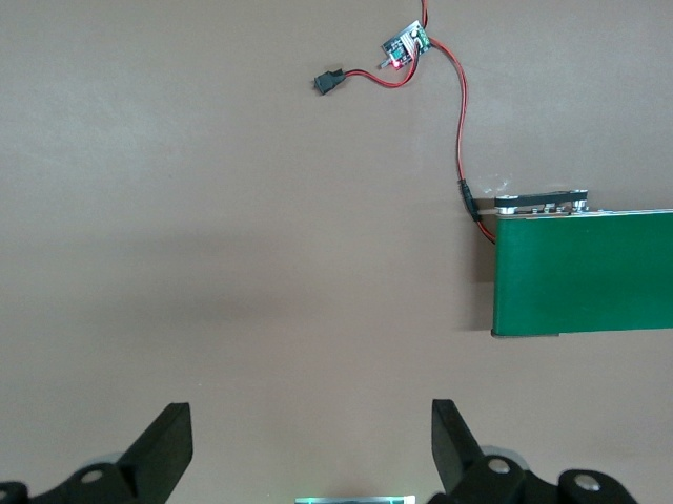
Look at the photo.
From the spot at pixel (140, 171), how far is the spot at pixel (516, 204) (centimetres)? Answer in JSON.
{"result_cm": 48.2}
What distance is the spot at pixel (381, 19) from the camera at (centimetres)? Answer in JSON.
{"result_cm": 49.4}
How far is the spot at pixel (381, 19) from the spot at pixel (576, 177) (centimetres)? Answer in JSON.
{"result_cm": 32.4}
